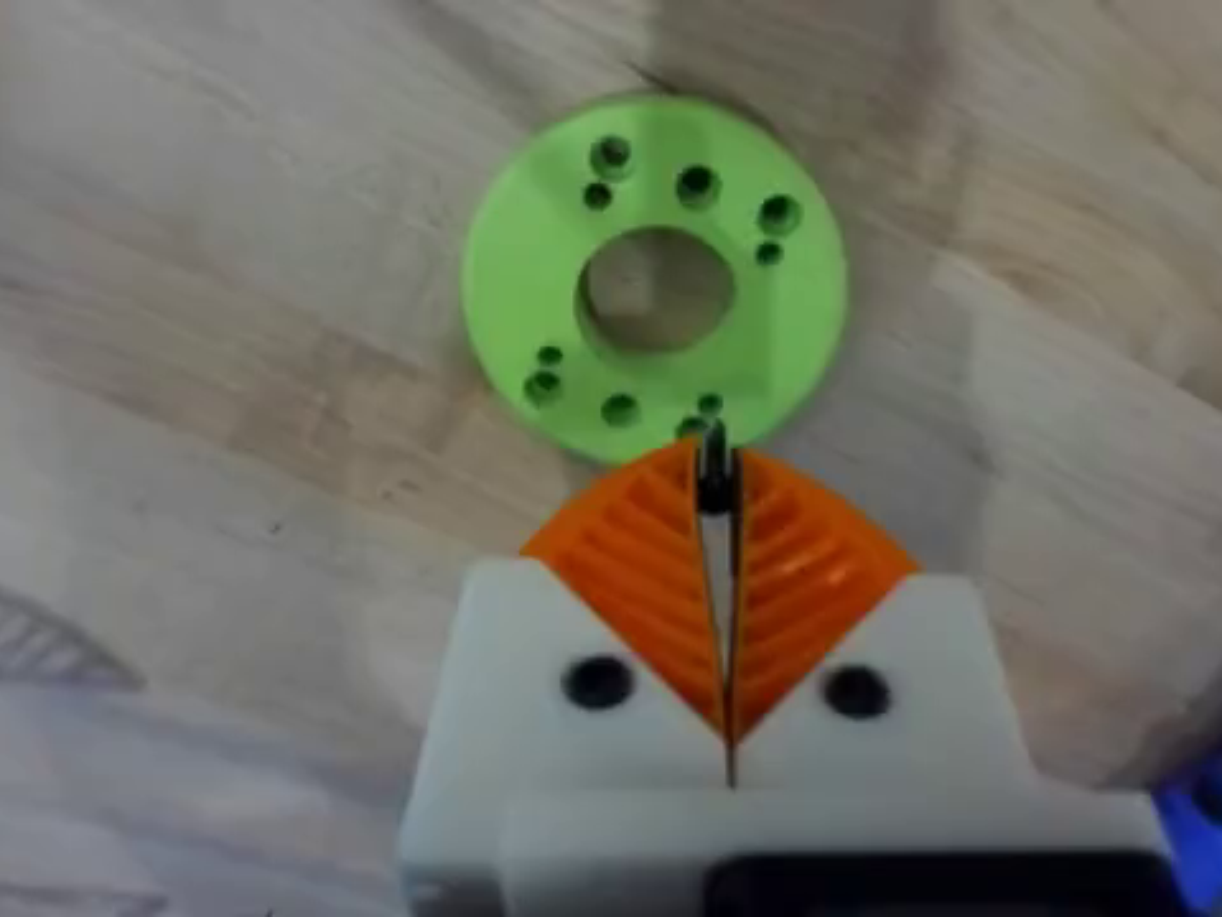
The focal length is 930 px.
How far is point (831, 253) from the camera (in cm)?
21.1
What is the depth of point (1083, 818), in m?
0.110
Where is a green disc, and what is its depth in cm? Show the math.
Pixel: (655, 161)
Edge pixels: (465, 303), (840, 246)
Apparent size = √((840 - 465)² + (303 - 246)²) = 379 px
Physical size ≈ 8.6 cm
Distance from the camera = focal length · physical size / apparent size = 930 · 8.6 / 379 = 21.1 cm
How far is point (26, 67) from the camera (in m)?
0.197
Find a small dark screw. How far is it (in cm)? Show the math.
Pixel: (596, 683)
Edge pixels: (563, 682), (632, 682)
Apparent size = 632 - 563 = 69 px
Physical size ≈ 1.1 cm
Distance from the camera = focal length · physical size / apparent size = 930 · 1.1 / 69 = 14.8 cm
